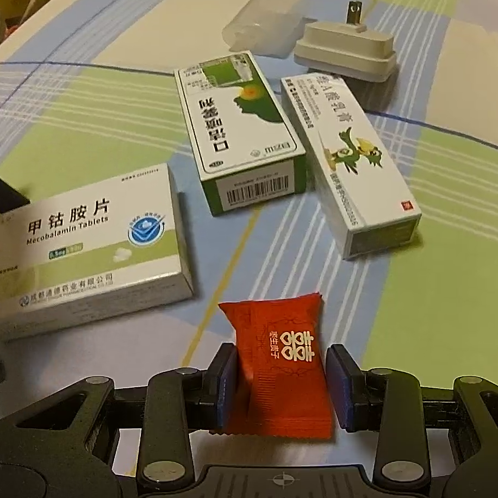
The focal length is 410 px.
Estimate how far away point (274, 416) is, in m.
0.134
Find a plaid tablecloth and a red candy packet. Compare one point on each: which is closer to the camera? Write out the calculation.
Plaid tablecloth: at (447, 184), depth ≈ 22.6 cm
Red candy packet: at (280, 363), depth ≈ 13.7 cm
Depths: 13.7 < 22.6
Answer: red candy packet
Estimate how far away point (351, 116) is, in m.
0.223
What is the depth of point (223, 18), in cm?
33.1
